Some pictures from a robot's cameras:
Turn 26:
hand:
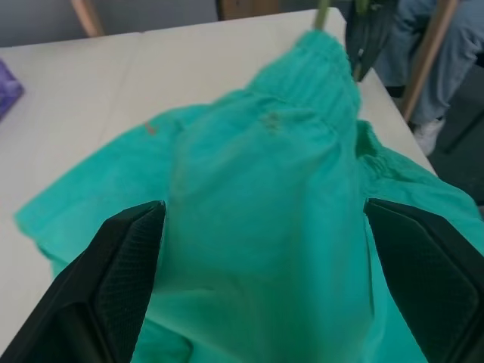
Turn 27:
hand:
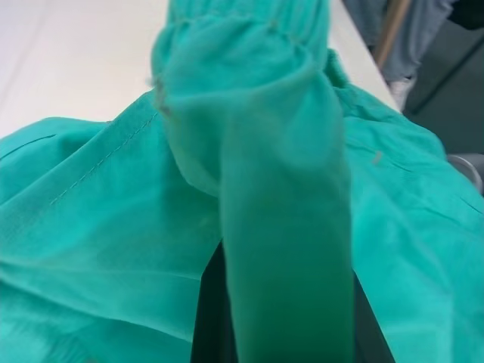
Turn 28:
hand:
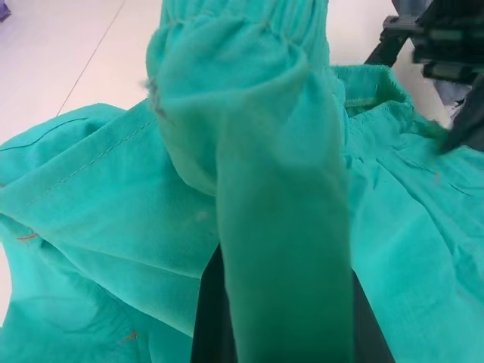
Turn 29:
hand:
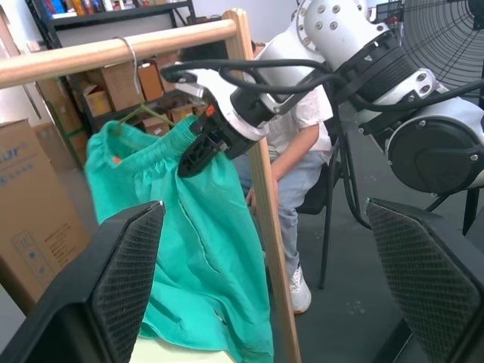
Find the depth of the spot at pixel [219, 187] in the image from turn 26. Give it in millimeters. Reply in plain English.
Along the camera's viewing axis, the spot at pixel [219, 187] in the image from turn 26 is 89 millimeters out.

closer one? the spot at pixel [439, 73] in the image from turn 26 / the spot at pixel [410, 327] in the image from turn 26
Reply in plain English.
Checking the spot at pixel [439, 73] in the image from turn 26 against the spot at pixel [410, 327] in the image from turn 26, the one with less depth is the spot at pixel [410, 327] in the image from turn 26.

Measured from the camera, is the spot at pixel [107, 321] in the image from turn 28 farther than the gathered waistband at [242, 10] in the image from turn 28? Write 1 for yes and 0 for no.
1

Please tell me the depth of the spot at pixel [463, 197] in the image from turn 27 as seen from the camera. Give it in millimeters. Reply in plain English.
The camera is separated from the spot at pixel [463, 197] in the image from turn 27 by 163 millimeters.

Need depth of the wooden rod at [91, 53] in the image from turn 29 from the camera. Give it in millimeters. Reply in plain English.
The distance between the camera and the wooden rod at [91, 53] in the image from turn 29 comes out to 299 millimeters.

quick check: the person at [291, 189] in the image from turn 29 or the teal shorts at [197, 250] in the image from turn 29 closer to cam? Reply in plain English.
Between the person at [291, 189] in the image from turn 29 and the teal shorts at [197, 250] in the image from turn 29, the one more in the foreground is the teal shorts.

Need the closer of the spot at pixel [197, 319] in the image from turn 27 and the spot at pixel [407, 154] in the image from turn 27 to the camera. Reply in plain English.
Between the spot at pixel [197, 319] in the image from turn 27 and the spot at pixel [407, 154] in the image from turn 27, the one closer to the camera is the spot at pixel [197, 319] in the image from turn 27.

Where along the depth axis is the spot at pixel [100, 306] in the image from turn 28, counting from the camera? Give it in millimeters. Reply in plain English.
Looking through the camera, the spot at pixel [100, 306] in the image from turn 28 is about 137 millimeters away.

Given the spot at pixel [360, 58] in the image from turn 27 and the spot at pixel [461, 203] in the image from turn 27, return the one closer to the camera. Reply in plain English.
Between the spot at pixel [360, 58] in the image from turn 27 and the spot at pixel [461, 203] in the image from turn 27, the one closer to the camera is the spot at pixel [461, 203] in the image from turn 27.

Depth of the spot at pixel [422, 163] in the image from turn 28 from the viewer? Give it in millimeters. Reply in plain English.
The camera is separated from the spot at pixel [422, 163] in the image from turn 28 by 179 millimeters.

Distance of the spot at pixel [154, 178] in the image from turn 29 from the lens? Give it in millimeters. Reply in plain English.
The spot at pixel [154, 178] in the image from turn 29 sits 322 millimeters from the camera.

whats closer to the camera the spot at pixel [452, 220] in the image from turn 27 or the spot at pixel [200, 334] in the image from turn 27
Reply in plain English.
Of the spot at pixel [452, 220] in the image from turn 27 and the spot at pixel [200, 334] in the image from turn 27, the camera is closer to the spot at pixel [200, 334] in the image from turn 27.

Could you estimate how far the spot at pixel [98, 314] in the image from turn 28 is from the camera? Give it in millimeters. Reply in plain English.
The spot at pixel [98, 314] in the image from turn 28 appears at a camera distance of 137 millimeters.

